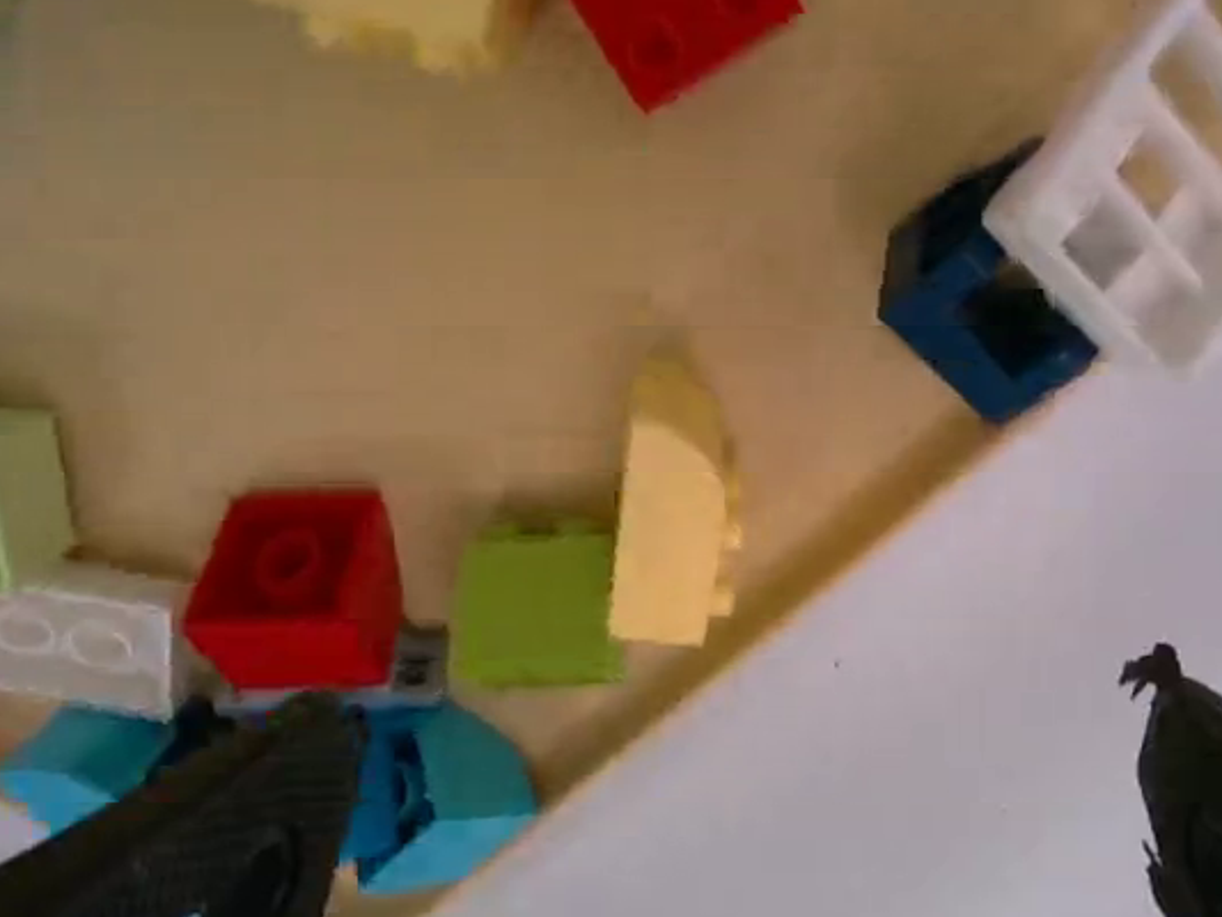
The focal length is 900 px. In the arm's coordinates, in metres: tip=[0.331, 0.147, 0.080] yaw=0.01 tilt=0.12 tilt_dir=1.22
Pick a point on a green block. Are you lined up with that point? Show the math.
Green block: pixel (528, 626)
Going straight down, the gripper lands at: (729, 445)
Offset right in the picture ≈ -0.040 m
Offset up in the picture ≈ -0.040 m
Picture right, in the arm's axes = (cos(yaw), sin(yaw)) = (cos(0.01), sin(0.01)) = (1.000, 0.010)
Picture up, in the arm's axes = (-sin(yaw), cos(yaw)) = (-0.010, 1.000)
Move = offset right · picture right + offset up · picture up = -0.040 · (1.000, 0.010) + (-0.040) · (-0.010, 1.000) = (-0.040, -0.040) m
New position = tip + move = (0.331, 0.147) + (-0.040, -0.040) = (0.291, 0.107) m
Distance to move = √((-0.040)² + (-0.040)²) = 0.057 m
Lined up (within 0.02 m)? 0.057 ≥ 0.02, so no
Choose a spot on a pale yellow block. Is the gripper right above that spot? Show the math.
Pale yellow block: pixel (675, 519)
Going straight down, the gripper lands at: (729, 445)
Offset right in the picture ≈ -0.010 m
Offset up in the picture ≈ -0.012 m
Picture right, in the arm's axes = (cos(yaw), sin(yaw)) = (cos(0.01), sin(0.01)) = (1.000, 0.010)
Picture up, in the arm's axes = (-sin(yaw), cos(yaw)) = (-0.010, 1.000)
Move = offset right · picture right + offset up · picture up = -0.010 · (1.000, 0.010) + (-0.012) · (-0.010, 1.000) = (-0.010, -0.012) m
New position = tip + move = (0.331, 0.147) + (-0.010, -0.012) = (0.321, 0.135) m
Distance to move = √((-0.010)² + (-0.012)²) = 0.016 m
Lined up (within 0.02 m)? 0.016 < 0.02, so yes
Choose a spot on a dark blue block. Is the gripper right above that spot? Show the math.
Dark blue block: pixel (970, 312)
Going straight down, the gripper lands at: (729, 445)
Offset right in the picture ≈ 0.043 m
Offset up in the picture ≈ 0.027 m
Picture right, in the arm's axes = (cos(yaw), sin(yaw)) = (cos(0.01), sin(0.01)) = (1.000, 0.010)
Picture up, in the arm's axes = (-sin(yaw), cos(yaw)) = (-0.010, 1.000)
Move = offset right · picture right + offset up · picture up = 0.043 · (1.000, 0.010) + 0.027 · (-0.010, 1.000) = (0.043, 0.027) m
New position = tip + move = (0.331, 0.147) + (0.043, 0.027) = (0.374, 0.174) m
Distance to move = √(0.043² + 0.027²) = 0.051 m
Lined up (within 0.02 m)? 0.051 ≥ 0.02, so no
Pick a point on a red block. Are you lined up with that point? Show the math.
Red block: pixel (299, 594)
Going straight down, the gripper lands at: (729, 445)
Offset right in the picture ≈ -0.086 m
Offset up in the picture ≈ -0.031 m
Picture right, in the arm's axes = (cos(yaw), sin(yaw)) = (cos(0.01), sin(0.01)) = (1.000, 0.010)
Picture up, in the arm's axes = (-sin(yaw), cos(yaw)) = (-0.010, 1.000)
Move = offset right · picture right + offset up · picture up = -0.086 · (1.000, 0.010) + (-0.031) · (-0.010, 1.000) = (-0.086, -0.032) m
New position = tip + move = (0.331, 0.147) + (-0.086, -0.032) = (0.245, 0.115) m
Distance to move = √((-0.086)² + (-0.032)²) = 0.092 m
Lined up (within 0.02 m)? 0.092 ≥ 0.02, so no
